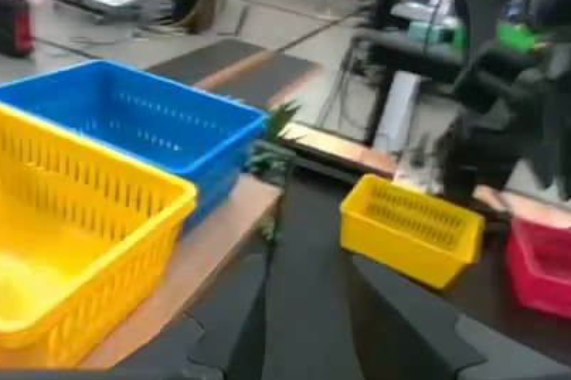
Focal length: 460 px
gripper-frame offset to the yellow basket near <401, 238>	right by 14.1 centimetres, down by 16.8 centimetres, forward by 37.3 centimetres
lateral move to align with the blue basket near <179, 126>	left by 7.8 centimetres
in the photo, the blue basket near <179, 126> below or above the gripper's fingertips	above
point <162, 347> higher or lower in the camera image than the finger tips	lower
